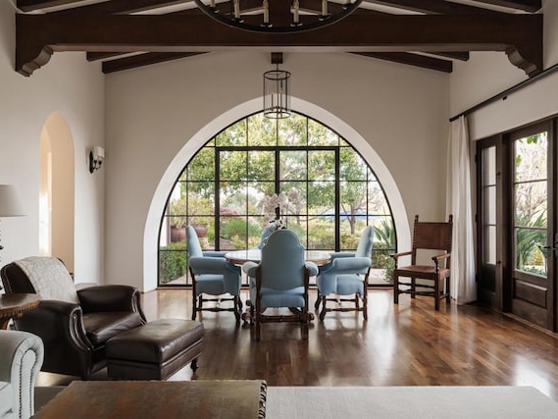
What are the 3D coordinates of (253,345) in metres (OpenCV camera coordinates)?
(-0.22, 1.19, 4.31)

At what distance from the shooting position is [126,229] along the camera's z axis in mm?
6968

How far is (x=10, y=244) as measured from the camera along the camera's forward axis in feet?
14.8

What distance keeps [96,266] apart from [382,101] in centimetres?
457

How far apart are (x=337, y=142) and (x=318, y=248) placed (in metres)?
1.67

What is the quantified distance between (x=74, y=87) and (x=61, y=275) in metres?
2.99

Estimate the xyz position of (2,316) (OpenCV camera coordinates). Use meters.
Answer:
(-1.65, 0.64, 2.92)

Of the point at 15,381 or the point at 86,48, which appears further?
the point at 86,48

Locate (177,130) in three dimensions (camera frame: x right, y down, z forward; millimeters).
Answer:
(-1428, -1123, 6969)

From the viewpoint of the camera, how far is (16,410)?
7.77 ft

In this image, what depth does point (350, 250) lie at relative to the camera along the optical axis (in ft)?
25.0

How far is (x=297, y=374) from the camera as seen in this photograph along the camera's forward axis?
3.56 meters

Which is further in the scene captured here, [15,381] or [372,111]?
[372,111]

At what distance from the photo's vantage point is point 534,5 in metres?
4.72

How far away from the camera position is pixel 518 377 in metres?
3.52

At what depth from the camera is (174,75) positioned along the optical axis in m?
6.97

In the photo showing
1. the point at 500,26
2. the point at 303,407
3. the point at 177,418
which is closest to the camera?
the point at 177,418

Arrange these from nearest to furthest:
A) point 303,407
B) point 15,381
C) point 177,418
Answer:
1. point 177,418
2. point 15,381
3. point 303,407

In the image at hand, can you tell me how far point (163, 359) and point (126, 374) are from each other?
28 centimetres

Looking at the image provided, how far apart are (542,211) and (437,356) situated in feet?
6.59

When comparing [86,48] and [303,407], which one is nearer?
[303,407]

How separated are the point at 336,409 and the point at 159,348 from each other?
113cm

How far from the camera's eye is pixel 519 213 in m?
5.40
